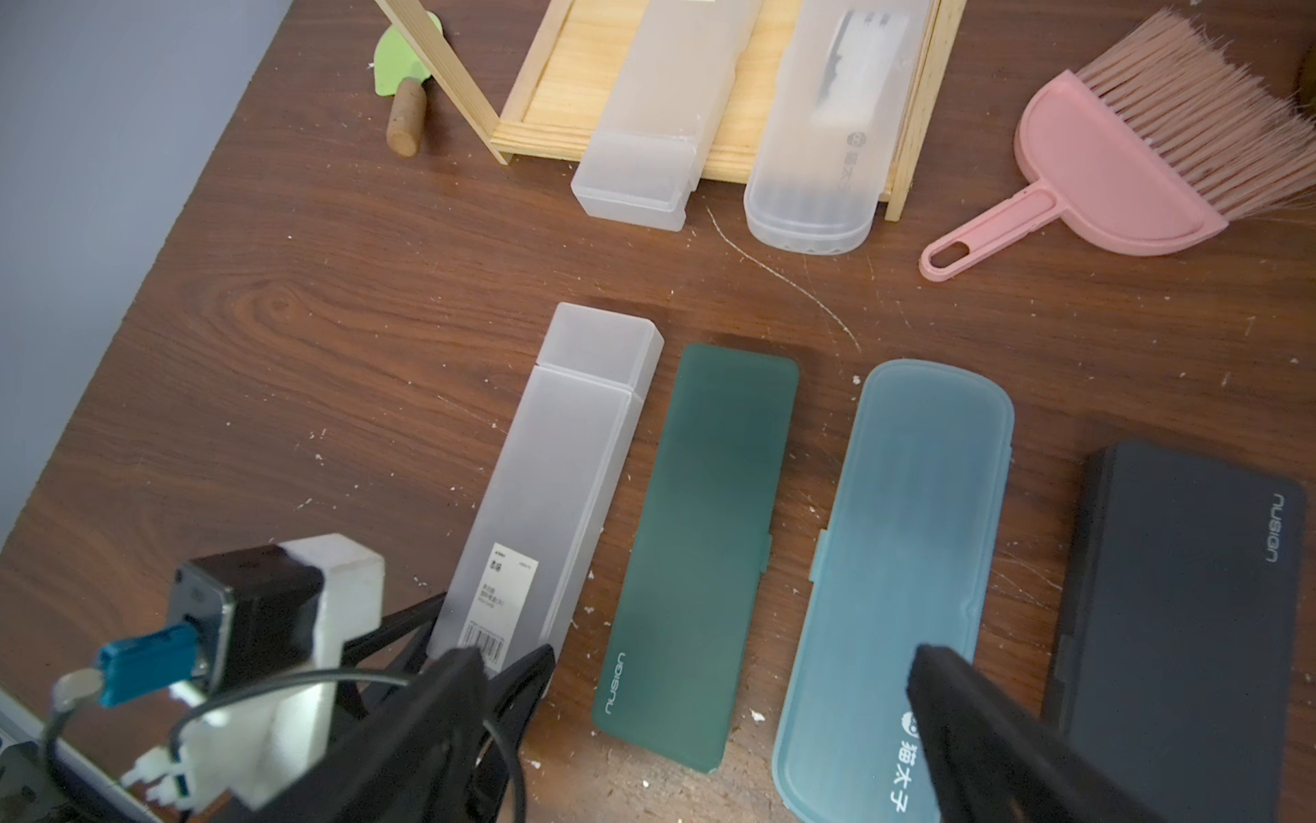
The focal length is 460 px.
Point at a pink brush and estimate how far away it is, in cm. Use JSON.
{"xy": [1158, 147], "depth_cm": 26.8}
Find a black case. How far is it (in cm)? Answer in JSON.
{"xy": [1167, 684], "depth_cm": 19.1}
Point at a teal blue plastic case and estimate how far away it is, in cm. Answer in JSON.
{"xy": [902, 558], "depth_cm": 23.3}
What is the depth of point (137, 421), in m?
0.41
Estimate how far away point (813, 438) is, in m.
0.27
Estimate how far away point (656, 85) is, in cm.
31.2
